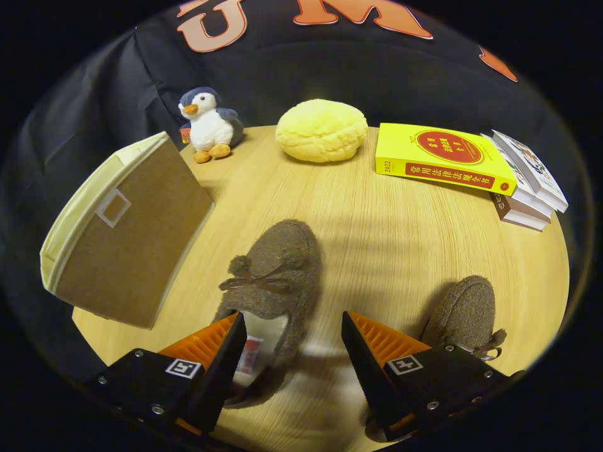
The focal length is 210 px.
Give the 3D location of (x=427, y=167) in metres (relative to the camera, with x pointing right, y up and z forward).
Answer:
(0.191, 0.104, 0.259)

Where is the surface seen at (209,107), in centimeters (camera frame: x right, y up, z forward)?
(-19.8, 30.4, 34.8)

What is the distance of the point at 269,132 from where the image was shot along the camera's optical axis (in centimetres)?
47.7

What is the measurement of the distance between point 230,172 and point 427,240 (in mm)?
380

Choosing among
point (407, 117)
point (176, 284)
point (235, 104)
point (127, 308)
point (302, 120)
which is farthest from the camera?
point (235, 104)

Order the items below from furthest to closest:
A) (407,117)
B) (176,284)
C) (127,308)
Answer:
1. (407,117)
2. (176,284)
3. (127,308)

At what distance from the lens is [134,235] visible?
0.18 meters

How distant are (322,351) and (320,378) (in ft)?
0.12

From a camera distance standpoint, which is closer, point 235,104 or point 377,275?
point 377,275

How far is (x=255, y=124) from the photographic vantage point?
25.99 inches

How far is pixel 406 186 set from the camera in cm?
28.5

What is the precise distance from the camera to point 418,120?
1.365ft

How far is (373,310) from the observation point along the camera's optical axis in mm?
192

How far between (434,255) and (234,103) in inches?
31.12

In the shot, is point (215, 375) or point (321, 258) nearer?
point (215, 375)

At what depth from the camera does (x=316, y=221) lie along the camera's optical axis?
0.911 ft

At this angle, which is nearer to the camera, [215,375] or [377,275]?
[215,375]

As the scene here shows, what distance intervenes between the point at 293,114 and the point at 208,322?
376 millimetres

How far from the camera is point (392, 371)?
5.7 centimetres

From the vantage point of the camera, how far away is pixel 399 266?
215 millimetres

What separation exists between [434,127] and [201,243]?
2.039 ft

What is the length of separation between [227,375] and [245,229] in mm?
238

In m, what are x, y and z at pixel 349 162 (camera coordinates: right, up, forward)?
(0.084, 0.127, 0.339)
